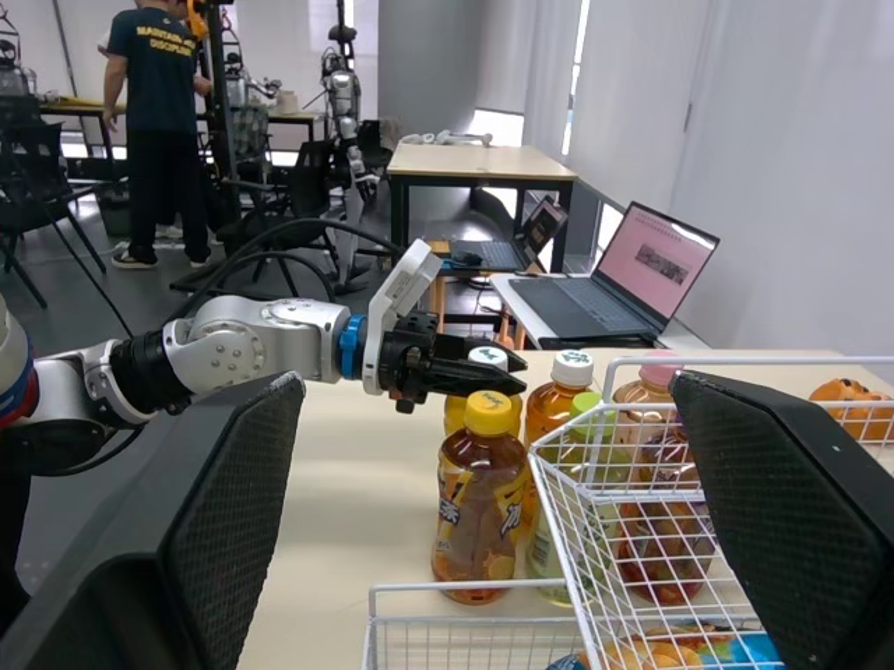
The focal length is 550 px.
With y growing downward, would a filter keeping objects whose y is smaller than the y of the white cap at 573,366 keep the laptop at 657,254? yes
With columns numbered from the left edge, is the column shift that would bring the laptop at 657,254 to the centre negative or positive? negative
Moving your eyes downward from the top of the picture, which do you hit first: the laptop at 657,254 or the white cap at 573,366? the laptop
